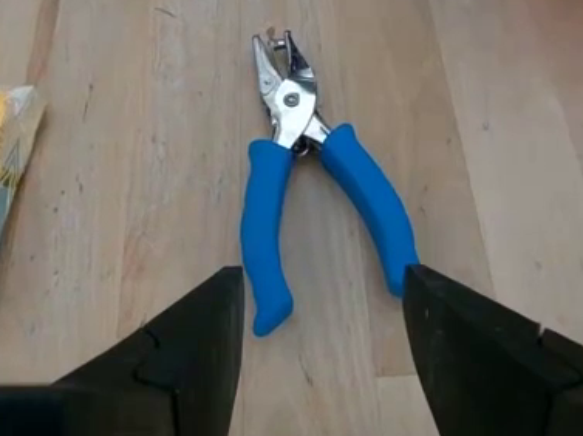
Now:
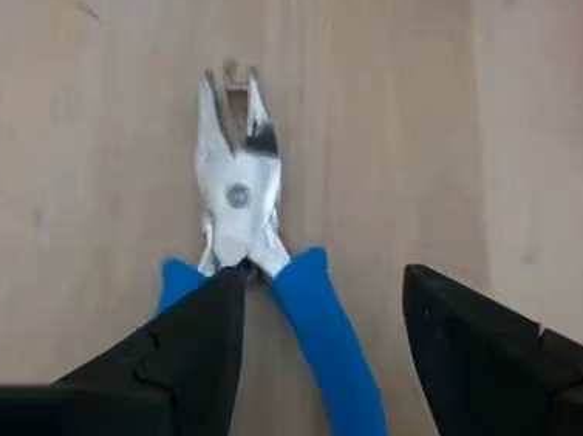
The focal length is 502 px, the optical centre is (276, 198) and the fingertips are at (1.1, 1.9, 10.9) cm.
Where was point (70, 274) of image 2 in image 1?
[182, 170]
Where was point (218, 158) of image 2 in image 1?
[274, 83]
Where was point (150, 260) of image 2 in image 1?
[236, 154]
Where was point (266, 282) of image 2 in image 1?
[316, 149]
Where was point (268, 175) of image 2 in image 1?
[309, 88]
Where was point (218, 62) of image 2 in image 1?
[262, 30]
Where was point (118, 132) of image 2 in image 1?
[199, 83]
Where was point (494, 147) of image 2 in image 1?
[453, 67]
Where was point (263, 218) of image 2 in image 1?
[310, 112]
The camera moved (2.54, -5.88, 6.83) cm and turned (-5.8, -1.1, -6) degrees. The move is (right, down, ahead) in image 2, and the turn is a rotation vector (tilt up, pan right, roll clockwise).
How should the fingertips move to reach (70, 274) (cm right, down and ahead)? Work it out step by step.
Match in image 1: (182, 170)
Lens distortion: small
Corrected for the turn = (182, 170) rotated by (5.8, 1.1, 6) degrees = (197, 110)
Shift in y = 110 − 274 = -164 px
Pixels from centre = 110 − 198 = -88 px
Depth = (focal length × move down − pixels from centre × move ahead) / shift = (502 × (-5.88) − (-88) × 6.83) / (-164) = (-2951.76 − (-601.04)) / (-164) = -2350.72 / (-164) = 14.3 cm
Right of the camera = (x − centre x) × depth / focal length = (70 − 276) × 14.3 / 502 = -5.9 cm
Down from the camera = (y − centre y) × depth / focal length = (274 − 198) × 14.3 / 502 = 2.2 cm
Offset = (right, down, depth) − fingertips = (-5.9, 2.2, 14.3) − (1.1, 1.9, 10.9) = (-7.0, 0.3, 3.4) cm
Between the fingers? no
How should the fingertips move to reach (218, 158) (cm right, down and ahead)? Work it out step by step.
Match in image 1: (274, 83)
Lens distortion: small
Corrected for the turn = (274, 83) rotated by (5.8, 1.1, 6) degrees = (299, 29)
Shift in y = 29 − 158 = -129 px
Pixels from centre = 29 − 198 = -169 px
Depth = (focal length × move down − pixels from centre × move ahead) / shift = (502 × (-5.88) − (-169) × 6.83) / (-129) = (-2951.76 − (-1154.27)) / (-129) = -1797.49 / (-129) = 13.9 cm
Right of the camera = (x − centre x) × depth / focal length = (218 − 276) × 13.9 / 502 = -1.6 cm
Down from the camera = (y − centre y) × depth / focal length = (158 − 198) × 13.9 / 502 = -1.1 cm
Offset = (right, down, depth) − fingertips = (-1.6, -1.1, 13.9) − (1.1, 1.9, 10.9) = (-2.7, -3.0, 3.0) cm
Between the fingers? no
